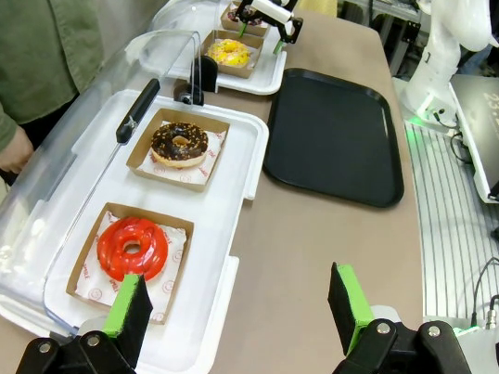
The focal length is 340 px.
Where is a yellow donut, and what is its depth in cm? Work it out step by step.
Location: (228, 52)
Edges: (207, 49), (249, 55)
Size in pixels = sqrt((249 - 207)^2 + (55 - 49)^2) = 42 px
True size ≈ 9.4 cm
Depth = focal length * true size / size in pixels = 340 * 9.4 / 42 = 76.1 cm
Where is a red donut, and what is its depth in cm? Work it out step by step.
Location: (127, 231)
Edges: (97, 249), (167, 249)
Size in pixels = 167 - 97 = 70 px
True size ≈ 9.1 cm
Depth = focal length * true size / size in pixels = 340 * 9.1 / 70 = 44.2 cm
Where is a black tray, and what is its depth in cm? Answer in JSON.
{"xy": [331, 147], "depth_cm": 60.0}
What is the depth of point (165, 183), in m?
0.512
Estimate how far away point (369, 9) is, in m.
1.622
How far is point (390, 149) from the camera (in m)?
0.610
